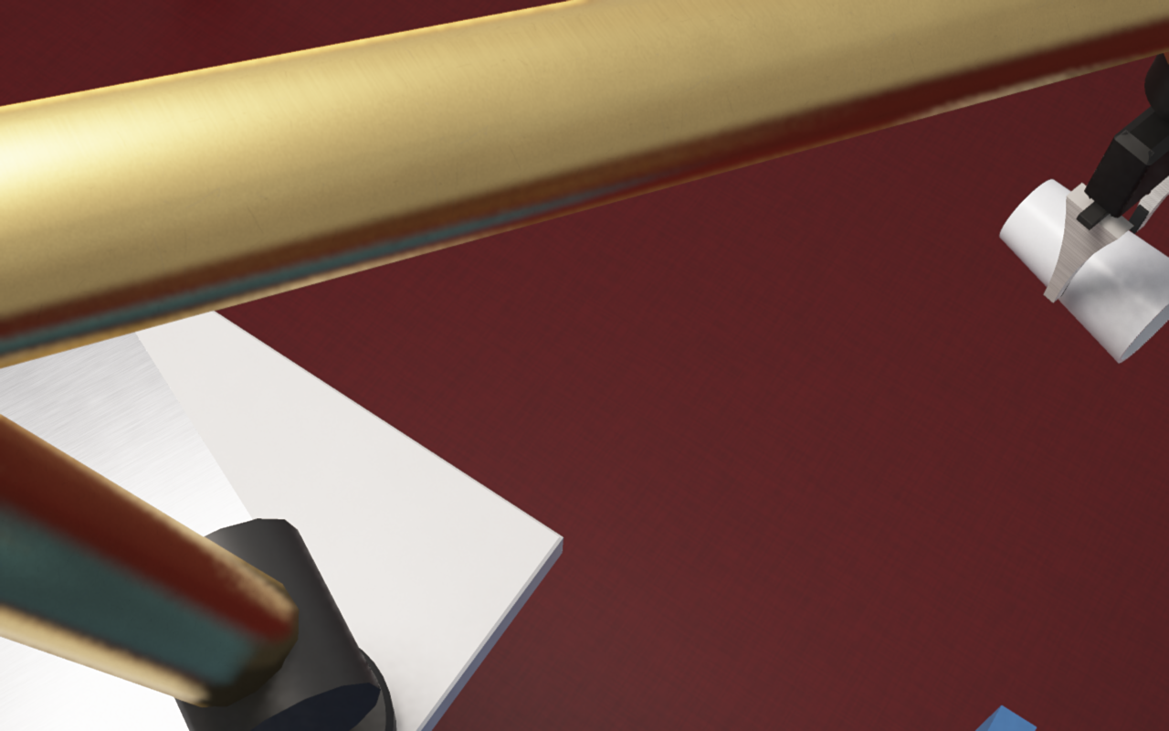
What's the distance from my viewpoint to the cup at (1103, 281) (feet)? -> 2.9
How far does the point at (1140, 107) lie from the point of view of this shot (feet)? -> 7.1
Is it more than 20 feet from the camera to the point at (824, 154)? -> no
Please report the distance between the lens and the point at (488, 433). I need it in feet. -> 6.1
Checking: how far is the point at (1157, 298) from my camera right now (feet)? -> 2.9
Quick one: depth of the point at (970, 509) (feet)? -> 6.1
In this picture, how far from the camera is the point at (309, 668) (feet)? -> 2.2
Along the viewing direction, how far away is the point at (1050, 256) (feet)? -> 3.0
